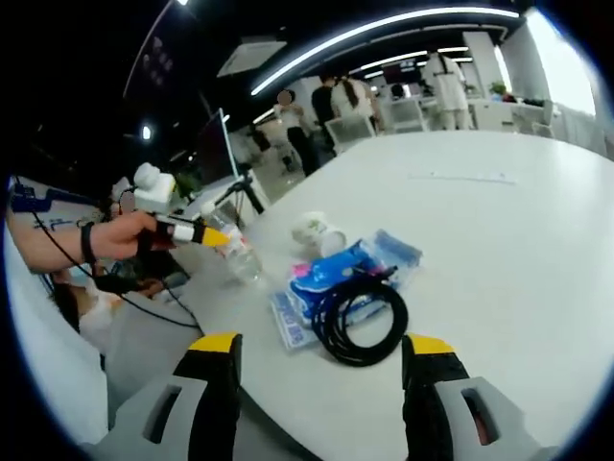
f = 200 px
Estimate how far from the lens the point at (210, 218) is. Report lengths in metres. approximately 0.301 m
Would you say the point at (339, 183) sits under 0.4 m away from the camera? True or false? false
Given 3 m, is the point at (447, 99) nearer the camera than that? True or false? true
